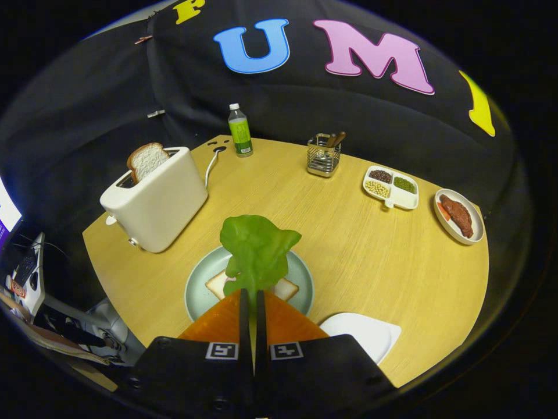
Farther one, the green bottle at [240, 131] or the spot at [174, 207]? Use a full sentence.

When the green bottle at [240, 131] and the spot at [174, 207] are compared by camera distance, the farther is the green bottle at [240, 131].

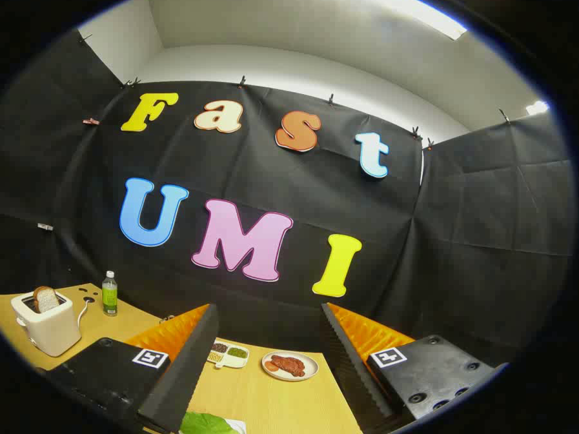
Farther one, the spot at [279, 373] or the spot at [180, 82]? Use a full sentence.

When the spot at [279, 373] and the spot at [180, 82] are compared by camera distance, the farther is the spot at [180, 82].

